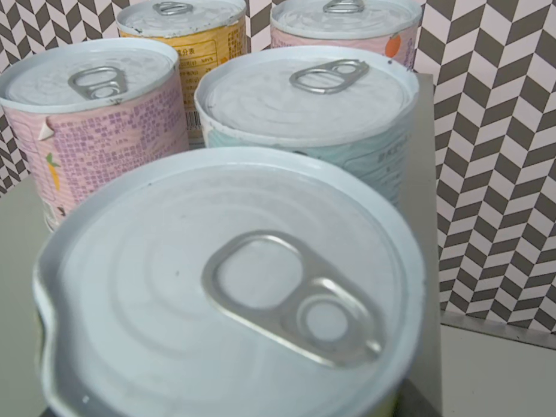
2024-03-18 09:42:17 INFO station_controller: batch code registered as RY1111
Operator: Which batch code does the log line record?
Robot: The log line records the batch code RY1111.
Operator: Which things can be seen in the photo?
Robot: Cans, a grey surface and a patterned backdrop
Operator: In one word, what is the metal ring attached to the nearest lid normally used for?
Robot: Opening
Operator: Range to the point at [228, 332]? I need it in inches.
Robot: 2.5 in
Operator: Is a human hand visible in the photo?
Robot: No
